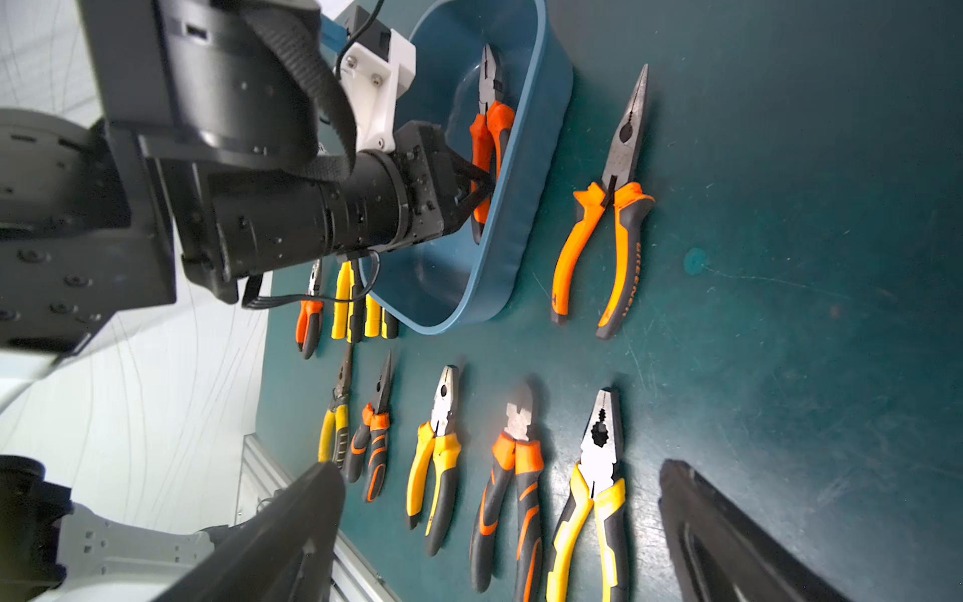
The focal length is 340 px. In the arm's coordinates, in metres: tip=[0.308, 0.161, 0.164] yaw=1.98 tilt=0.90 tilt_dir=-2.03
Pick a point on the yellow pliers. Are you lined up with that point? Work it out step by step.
Yellow pliers: at (439, 446)
Spot straight below the gripper: (651, 416)
Error right in the picture: about -0.179 m
Error up in the picture: about -0.040 m
Picture right, in the arm's axes = (cos(yaw), sin(yaw)) = (cos(1.98), sin(1.98)) = (-0.398, 0.917)
Picture up, in the arm's axes = (-sin(yaw), cos(yaw)) = (-0.917, -0.398)
Move = error right * picture right + error up * picture up = -0.179 * (-0.398, 0.917) + (-0.040) * (-0.917, -0.398) = (0.108, -0.148) m
Goal = tip + move = (0.308, 0.161) + (0.108, -0.148) = (0.416, 0.013) m
Distance to move = sqrt(0.108^2 + (-0.148)^2) = 0.183 m
Lined up (within 0.02 m)? 0.183 >= 0.02, so no
